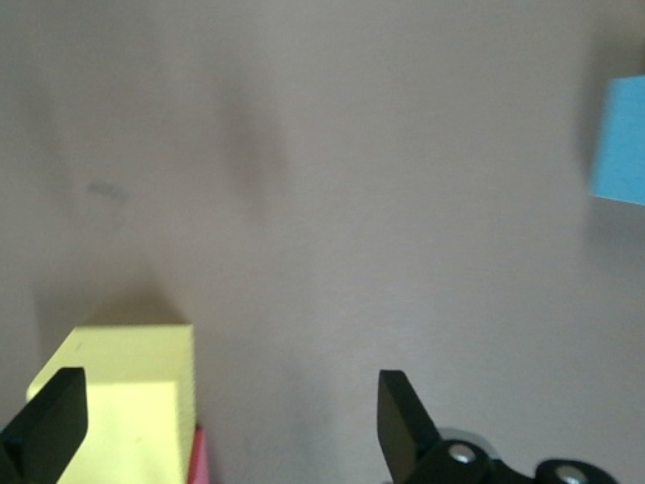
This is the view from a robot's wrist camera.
In which horizontal direction in the image should the gripper be moved to increase its clearance from the yellow block located at x=129, y=464?
[A] right [B] left
[A] right
Is advancing the gripper 0.04 m too little to take its fingertips up to the light blue block located at x=632, y=147?
[A] Yes [B] No
[A] Yes
Image-frame direction for moving the light blue block located at x=632, y=147 into line with the gripper: left or right?
[A] right [B] left
[B] left
Down or up — which way should the gripper shift in the frame to approach the light blue block located at x=632, y=147?
[A] down [B] up
[B] up
